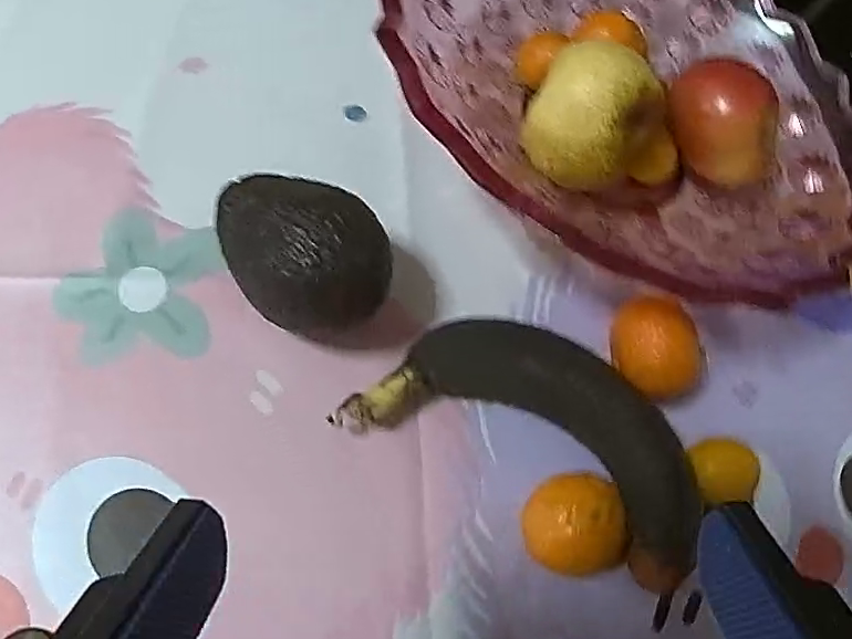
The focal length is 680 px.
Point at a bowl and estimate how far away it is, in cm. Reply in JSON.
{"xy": [813, 255], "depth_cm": 28.7}
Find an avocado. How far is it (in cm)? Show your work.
Position in the image: (304, 255)
Endpoints: (284, 331), (317, 182)
Size in pixels = √((317 - 284)² + (331 - 182)²) = 153 px
Actual size ≈ 5.6 cm
Depth = focal length × actual size / size in pixels = 680 × 5.6 / 153 = 24.9 cm
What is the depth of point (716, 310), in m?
0.331
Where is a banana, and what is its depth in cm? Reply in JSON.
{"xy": [570, 421], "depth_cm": 26.5}
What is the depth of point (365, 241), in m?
0.240
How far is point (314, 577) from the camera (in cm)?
23.7
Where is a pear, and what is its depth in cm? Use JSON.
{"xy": [589, 114], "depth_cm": 27.5}
